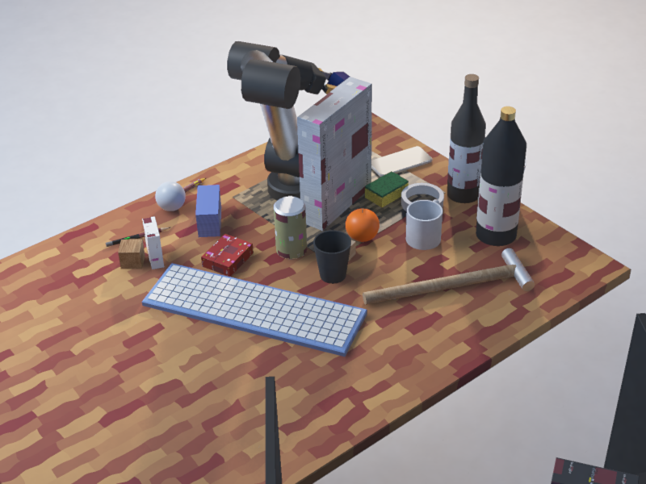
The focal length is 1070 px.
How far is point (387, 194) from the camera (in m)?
2.391
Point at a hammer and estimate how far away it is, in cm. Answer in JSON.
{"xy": [456, 281], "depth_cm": 216.9}
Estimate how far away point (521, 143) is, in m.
2.152
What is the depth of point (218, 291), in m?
2.166
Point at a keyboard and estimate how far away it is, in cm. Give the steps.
Pixel: (257, 309)
Edges: (156, 283), (356, 333)
Size in pixels = √((356 - 156)² + (333 - 283)²) = 206 px
True size ≈ 43.3 cm
Depth = focal length × true size / size in pixels = 1070 × 43.3 / 206 = 224.9 cm
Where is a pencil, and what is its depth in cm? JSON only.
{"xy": [132, 237], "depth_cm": 232.7}
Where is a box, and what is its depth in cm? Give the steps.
Pixel: (227, 255)
Edges: (212, 270), (241, 240)
Size in pixels = √((241 - 212)² + (270 - 240)²) = 42 px
True size ≈ 9.1 cm
Depth = focal length × true size / size in pixels = 1070 × 9.1 / 42 = 231.8 cm
